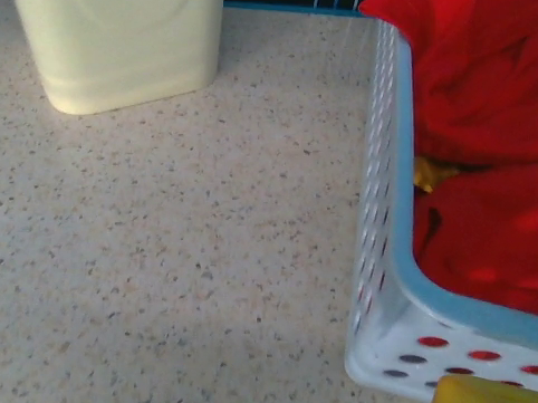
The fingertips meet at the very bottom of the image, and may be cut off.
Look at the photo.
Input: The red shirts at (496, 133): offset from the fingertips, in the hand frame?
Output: 11.0 cm to the right; 3.5 cm up; 10.0 cm forward
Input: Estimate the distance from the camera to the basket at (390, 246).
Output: 11.8 cm
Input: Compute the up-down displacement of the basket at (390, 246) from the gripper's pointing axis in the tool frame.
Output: 1.8 cm up
